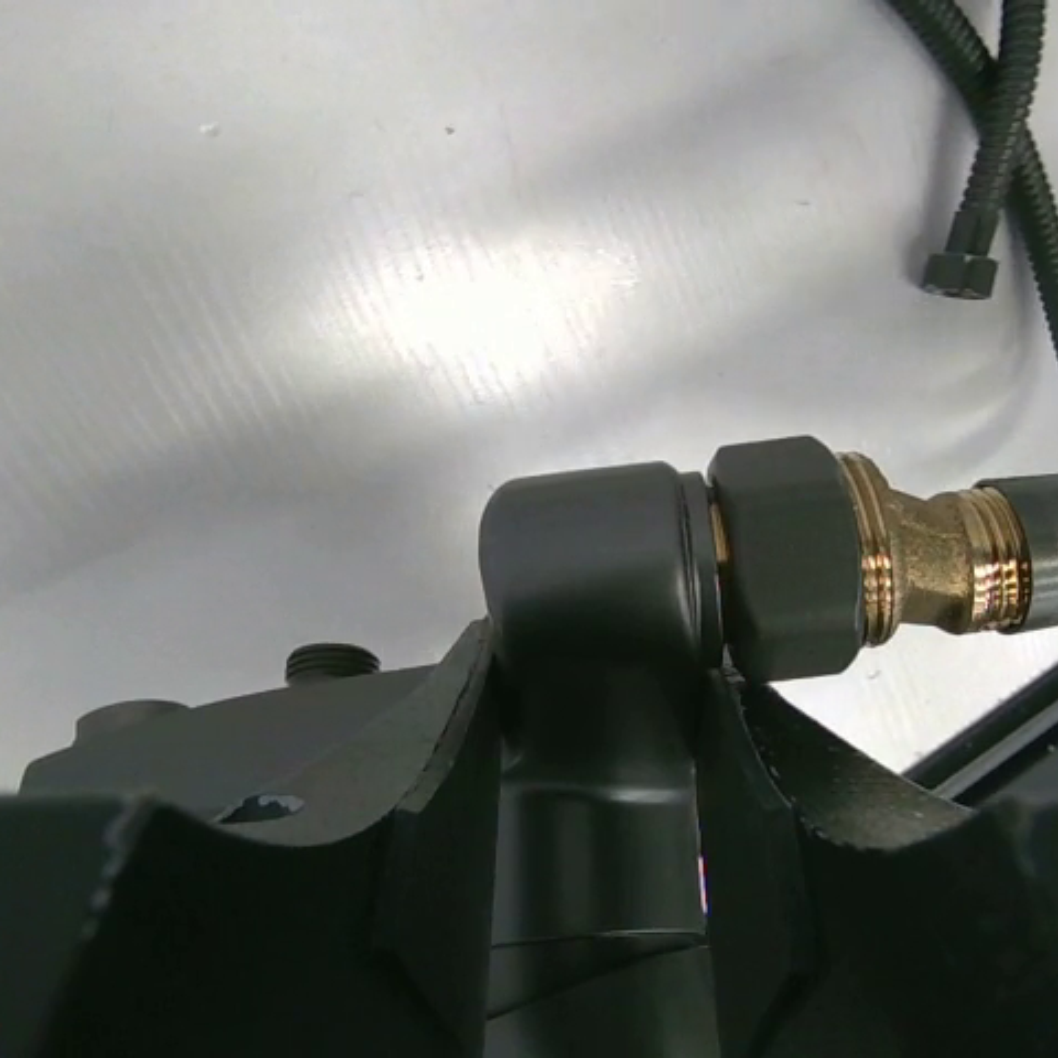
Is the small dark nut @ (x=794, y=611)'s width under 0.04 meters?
yes
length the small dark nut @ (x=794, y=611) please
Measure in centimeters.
about 3.4 centimeters
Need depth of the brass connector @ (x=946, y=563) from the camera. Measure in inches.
about 4.9 inches
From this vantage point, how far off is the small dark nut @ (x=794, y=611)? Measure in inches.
about 4.6 inches
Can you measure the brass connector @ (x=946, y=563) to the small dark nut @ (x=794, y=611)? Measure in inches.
about 1.0 inches
